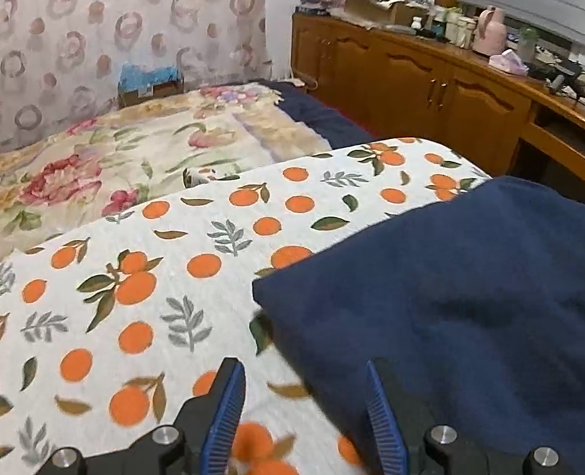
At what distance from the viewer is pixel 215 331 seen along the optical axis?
17.9cm

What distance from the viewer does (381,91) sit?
1.510m

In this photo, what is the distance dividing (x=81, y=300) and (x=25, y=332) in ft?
0.148

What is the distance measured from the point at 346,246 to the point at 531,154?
1.258 meters

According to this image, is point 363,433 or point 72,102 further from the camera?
point 72,102

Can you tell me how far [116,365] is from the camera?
0.159 meters

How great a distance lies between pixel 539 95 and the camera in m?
0.867

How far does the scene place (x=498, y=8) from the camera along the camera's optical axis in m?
1.061

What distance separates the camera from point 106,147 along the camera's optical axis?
937 millimetres

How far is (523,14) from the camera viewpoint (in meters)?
1.110

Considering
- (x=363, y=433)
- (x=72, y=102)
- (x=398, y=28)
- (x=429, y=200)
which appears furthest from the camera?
(x=72, y=102)

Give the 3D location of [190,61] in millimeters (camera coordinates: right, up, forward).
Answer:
(-566, 987, 1722)

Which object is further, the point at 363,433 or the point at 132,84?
the point at 132,84

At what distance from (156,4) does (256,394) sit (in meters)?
1.967

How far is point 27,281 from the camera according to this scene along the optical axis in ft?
0.646

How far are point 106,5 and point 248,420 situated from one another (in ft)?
6.452

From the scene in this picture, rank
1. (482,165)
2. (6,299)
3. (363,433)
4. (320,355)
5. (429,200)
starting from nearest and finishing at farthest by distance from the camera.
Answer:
(363,433)
(320,355)
(6,299)
(429,200)
(482,165)

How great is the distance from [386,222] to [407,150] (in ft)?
0.530

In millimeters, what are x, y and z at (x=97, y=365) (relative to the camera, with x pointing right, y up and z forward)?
(-105, -65, 158)

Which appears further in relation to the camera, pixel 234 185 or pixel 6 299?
pixel 234 185

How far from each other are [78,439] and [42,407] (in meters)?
0.031

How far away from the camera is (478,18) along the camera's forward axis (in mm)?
1213

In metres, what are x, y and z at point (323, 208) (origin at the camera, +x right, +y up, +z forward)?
(0.022, 0.021, 0.259)
